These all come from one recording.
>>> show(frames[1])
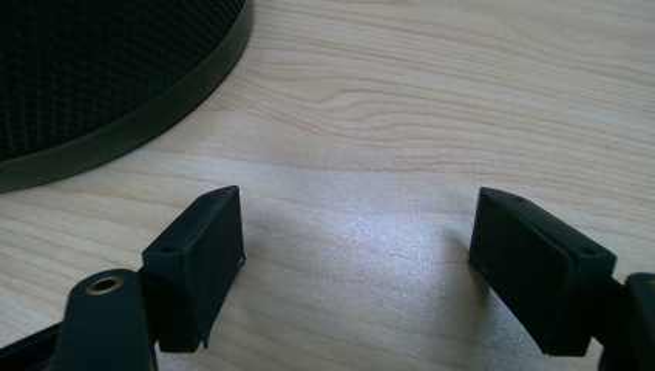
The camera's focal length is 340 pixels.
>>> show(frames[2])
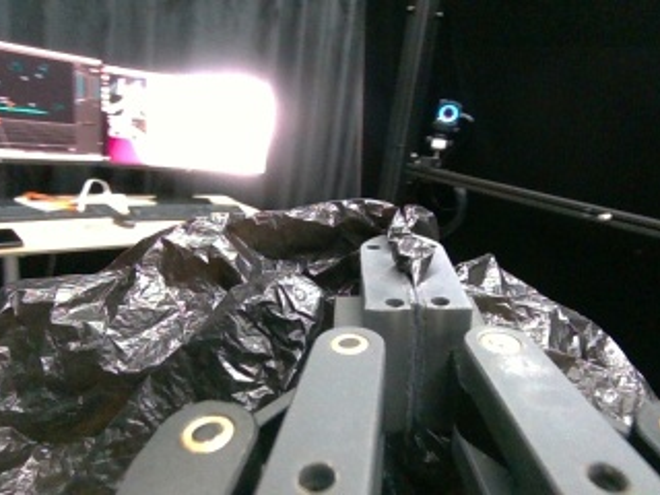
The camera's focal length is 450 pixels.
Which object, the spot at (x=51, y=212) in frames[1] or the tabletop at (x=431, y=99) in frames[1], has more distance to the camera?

tabletop at (x=431, y=99) in frames[1]

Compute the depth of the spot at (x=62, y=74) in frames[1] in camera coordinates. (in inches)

3.6

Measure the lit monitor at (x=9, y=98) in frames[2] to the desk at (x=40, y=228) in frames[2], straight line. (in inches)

16.6

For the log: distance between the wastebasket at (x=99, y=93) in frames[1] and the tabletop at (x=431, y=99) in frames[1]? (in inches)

4.6

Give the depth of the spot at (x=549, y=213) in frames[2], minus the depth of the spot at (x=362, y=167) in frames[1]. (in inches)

43.7

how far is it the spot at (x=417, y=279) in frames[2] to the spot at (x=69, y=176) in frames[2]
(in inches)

71.7

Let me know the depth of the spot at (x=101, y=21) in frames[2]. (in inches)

64.3

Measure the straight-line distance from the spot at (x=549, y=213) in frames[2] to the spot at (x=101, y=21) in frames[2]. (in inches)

65.0

